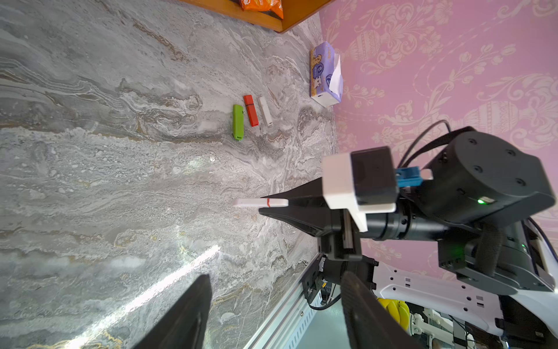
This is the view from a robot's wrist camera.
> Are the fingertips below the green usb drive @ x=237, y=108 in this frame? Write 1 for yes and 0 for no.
1.
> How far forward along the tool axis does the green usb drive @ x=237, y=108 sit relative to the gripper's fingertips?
296 mm along the approach axis.
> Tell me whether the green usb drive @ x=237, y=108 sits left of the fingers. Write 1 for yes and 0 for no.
1
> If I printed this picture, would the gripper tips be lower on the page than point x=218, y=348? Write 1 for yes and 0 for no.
0.
